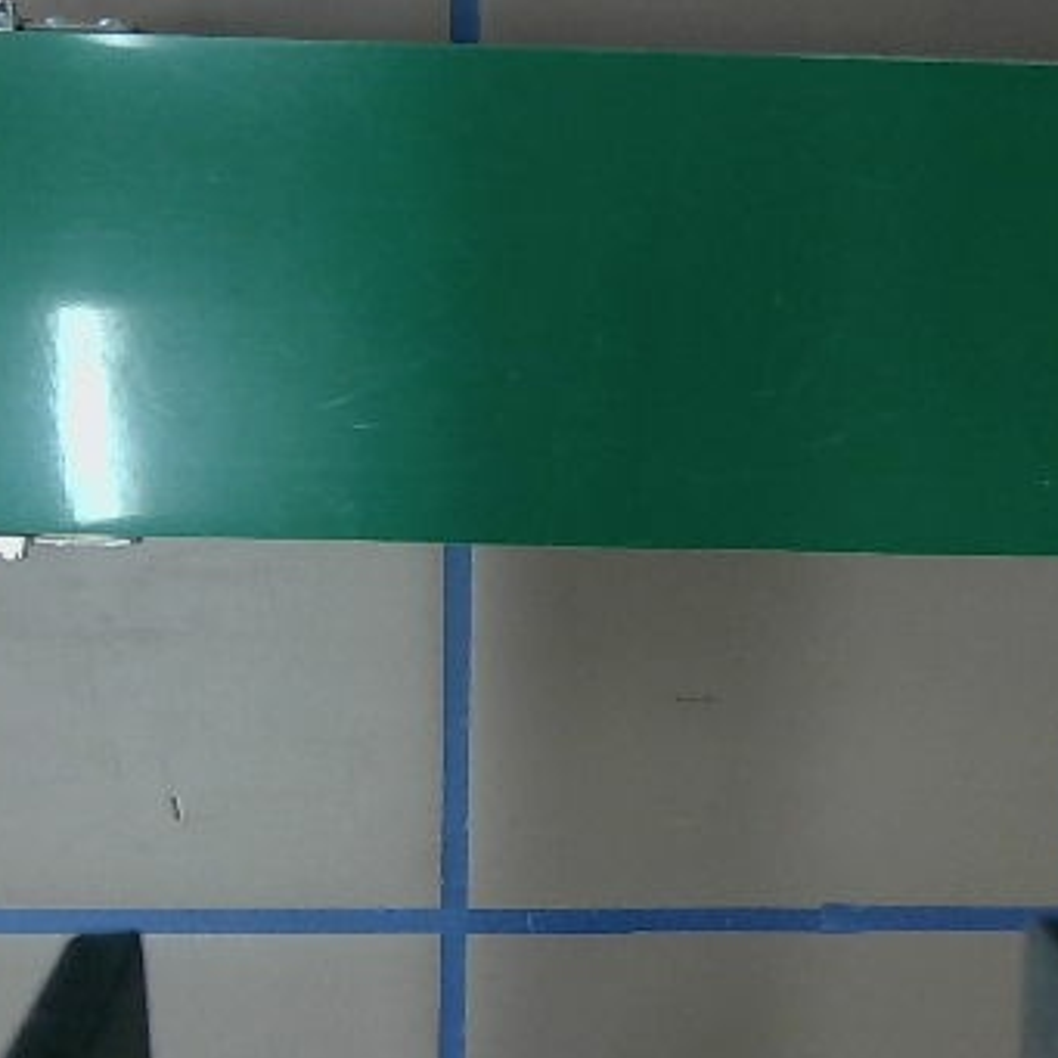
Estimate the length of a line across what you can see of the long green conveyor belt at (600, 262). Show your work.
Actual size ≈ 14.8 cm
Edges: (595, 545), (604, 52)
Size in the image = √((604 - 595)² + (545 - 52)²) = 493 px
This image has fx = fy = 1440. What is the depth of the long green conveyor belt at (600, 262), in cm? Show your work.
Distance = focal length · actual size / size in the image = 1440 · 14.8 / 493 = 43.2 cm
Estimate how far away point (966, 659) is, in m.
0.52
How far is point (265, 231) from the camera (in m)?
0.42
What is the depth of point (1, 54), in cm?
41.6
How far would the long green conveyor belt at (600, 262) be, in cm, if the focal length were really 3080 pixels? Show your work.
Distance = focal length · actual size / size in the image = 3080 · 14.8 / 493 = 92.5 cm
